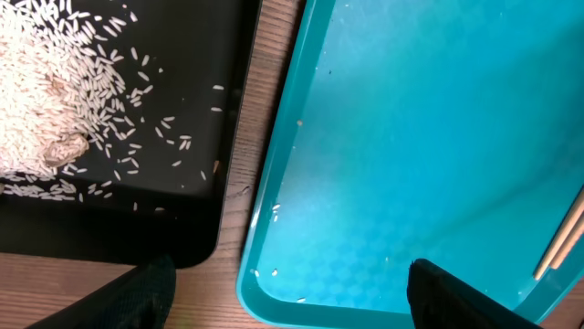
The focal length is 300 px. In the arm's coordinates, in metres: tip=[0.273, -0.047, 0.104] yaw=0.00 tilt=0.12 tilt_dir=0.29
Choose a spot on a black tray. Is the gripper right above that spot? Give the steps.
Black tray: at (193, 33)
Spot straight below the gripper: (273, 153)
Gap right in the image ≈ -0.043 m
Gap up in the image ≈ 0.069 m
Image right, in the arm's axes = (cos(yaw), sin(yaw)) = (cos(0.00), sin(0.00)) = (1.000, 0.000)
Image up, in the arm's axes = (-sin(yaw), cos(yaw)) = (0.000, 1.000)
Move = gap right × image right + gap up × image up = -0.043 × (1.000, 0.000) + 0.069 × (0.000, 1.000) = (-0.043, 0.069) m
Goal = tip + move = (0.273, -0.047) + (-0.043, 0.069) = (0.230, 0.022) m
Distance to move = √((-0.043)² + 0.069²) = 0.081 m
Lined up (within 0.02 m)? 0.081 ≥ 0.02, so no
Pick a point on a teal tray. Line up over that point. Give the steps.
Teal tray: at (424, 167)
Spot straight below the gripper: (273, 153)
Gap right in the image ≈ 0.110 m
Gap up in the image ≈ -0.018 m
Image right, in the arm's axes = (cos(yaw), sin(yaw)) = (cos(0.00), sin(0.00)) = (1.000, 0.000)
Image up, in the arm's axes = (-sin(yaw), cos(yaw)) = (0.000, 1.000)
Move = gap right × image right + gap up × image up = 0.110 × (1.000, 0.000) + (-0.018) × (0.000, 1.000) = (0.110, -0.018) m
Goal = tip + move = (0.273, -0.047) + (0.110, -0.018) = (0.383, -0.065) m
Distance to move = √(0.110² + (-0.018)²) = 0.111 m
Lined up already (within 0.02 m)? 0.111 ≥ 0.02, so no
